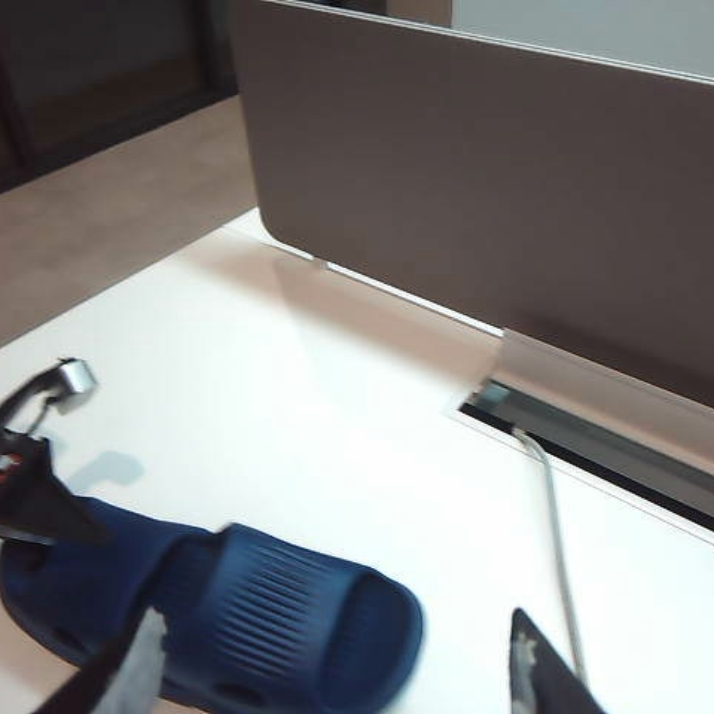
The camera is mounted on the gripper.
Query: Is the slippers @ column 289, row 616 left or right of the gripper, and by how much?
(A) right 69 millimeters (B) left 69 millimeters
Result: B
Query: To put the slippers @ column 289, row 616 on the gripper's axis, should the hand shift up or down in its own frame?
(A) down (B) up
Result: A
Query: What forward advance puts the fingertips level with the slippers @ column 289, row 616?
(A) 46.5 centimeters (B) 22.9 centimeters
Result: B
